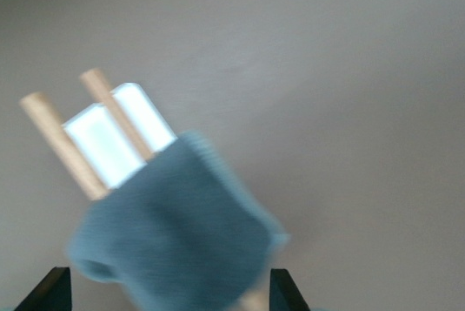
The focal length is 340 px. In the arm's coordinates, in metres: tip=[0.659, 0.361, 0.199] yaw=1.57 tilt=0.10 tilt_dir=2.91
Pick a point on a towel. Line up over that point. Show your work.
Towel: pixel (182, 235)
Where the gripper would land: (173, 267)
Error right in the image ≈ 0.005 m
Error up in the image ≈ 0.015 m
Image right, in the arm's axes = (cos(yaw), sin(yaw)) = (cos(1.57), sin(1.57)) = (0.001, 1.000)
Image up, in the arm's axes = (-sin(yaw), cos(yaw)) = (-1.000, 0.001)
Move = error right · image right + error up · image up = 0.005 · (0.001, 1.000) + 0.015 · (-1.000, 0.001) = (-0.015, 0.005) m
New position = tip + move = (0.659, 0.361) + (-0.015, 0.005) = (0.644, 0.366) m
Distance to move = √((-0.015)² + 0.005²) = 0.016 m
Lined up before moving (within 0.02 m)? 0.016 < 0.02, so yes
